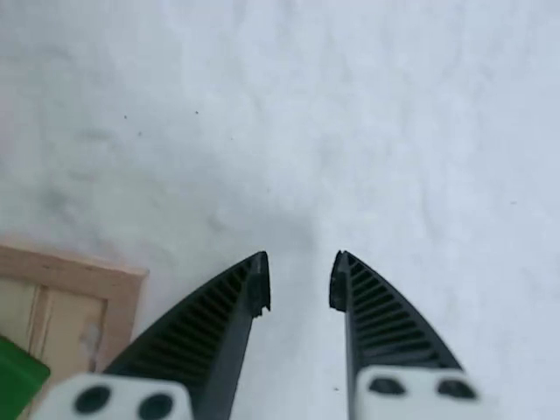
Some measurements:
Based on this photo, what's the distance between the spot at pixel (308, 215) and the spot at pixel (14, 160)?
1: 0.45 m
2: 0.21 m
3: 0.10 m
4: 0.98 m

3

The spot at pixel (540, 393) is how far from the camera?
1: 0.28 m
2: 0.53 m
3: 1.01 m
4: 0.15 m

4

Is the spot at pixel (374, 297) more remote from the camera than the spot at pixel (277, 280)?
1: No
2: Yes

1

What's the camera depth reading for the spot at pixel (304, 294)?
1: 0.07 m
2: 0.04 m
3: 0.02 m
4: 0.14 m

4

